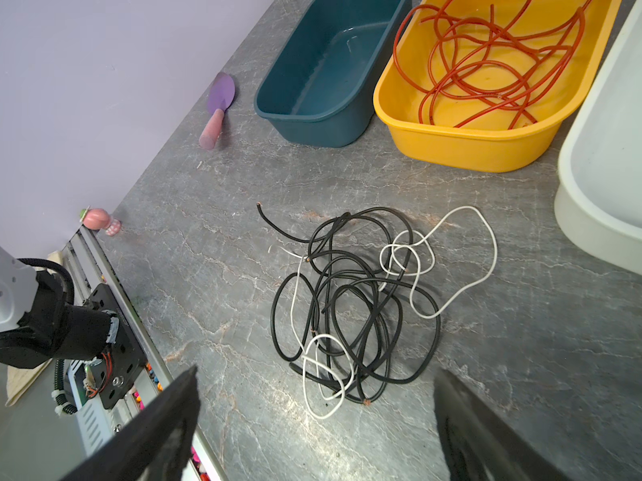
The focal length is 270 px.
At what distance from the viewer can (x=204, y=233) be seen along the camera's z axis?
40.5 cm

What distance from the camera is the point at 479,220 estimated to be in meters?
0.248

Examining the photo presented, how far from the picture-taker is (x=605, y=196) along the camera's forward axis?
21.2 cm

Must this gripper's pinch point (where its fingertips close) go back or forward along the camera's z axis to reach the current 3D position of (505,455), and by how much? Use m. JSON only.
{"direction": "back", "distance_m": 0.033}

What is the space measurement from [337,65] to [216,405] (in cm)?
46.2

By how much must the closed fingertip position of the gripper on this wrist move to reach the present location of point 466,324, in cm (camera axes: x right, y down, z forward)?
(12.0, 1.6, 12.7)

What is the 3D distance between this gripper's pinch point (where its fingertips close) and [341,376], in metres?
0.167

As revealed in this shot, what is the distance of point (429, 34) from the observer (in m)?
0.312

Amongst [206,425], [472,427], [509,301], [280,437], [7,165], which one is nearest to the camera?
[472,427]

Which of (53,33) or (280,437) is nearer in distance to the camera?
(280,437)

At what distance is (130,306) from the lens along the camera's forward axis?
0.414 meters

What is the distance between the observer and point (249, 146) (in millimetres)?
441

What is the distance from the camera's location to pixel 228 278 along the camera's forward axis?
0.348 meters

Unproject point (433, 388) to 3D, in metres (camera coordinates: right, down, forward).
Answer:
(0.087, 0.108, 0.216)

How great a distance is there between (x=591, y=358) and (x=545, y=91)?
0.699 ft

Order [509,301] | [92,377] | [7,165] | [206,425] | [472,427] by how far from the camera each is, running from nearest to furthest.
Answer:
[472,427], [509,301], [206,425], [92,377], [7,165]

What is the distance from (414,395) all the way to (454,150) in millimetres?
196

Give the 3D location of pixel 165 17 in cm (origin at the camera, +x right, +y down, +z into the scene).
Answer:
(-32.1, -43.1, 53.5)

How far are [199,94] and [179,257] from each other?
41.1 cm

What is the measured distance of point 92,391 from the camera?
36.0 centimetres

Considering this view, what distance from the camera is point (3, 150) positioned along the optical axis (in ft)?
1.477

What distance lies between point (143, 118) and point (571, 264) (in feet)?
2.374

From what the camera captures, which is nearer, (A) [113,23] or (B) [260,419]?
(B) [260,419]

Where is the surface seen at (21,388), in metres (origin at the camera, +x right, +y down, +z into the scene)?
(-0.476, 0.220, 0.427)

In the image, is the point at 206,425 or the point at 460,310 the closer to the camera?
the point at 460,310

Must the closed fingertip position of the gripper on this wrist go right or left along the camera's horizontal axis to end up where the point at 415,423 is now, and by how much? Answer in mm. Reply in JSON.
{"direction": "right", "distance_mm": 75}

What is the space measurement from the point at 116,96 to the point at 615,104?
2.427 ft
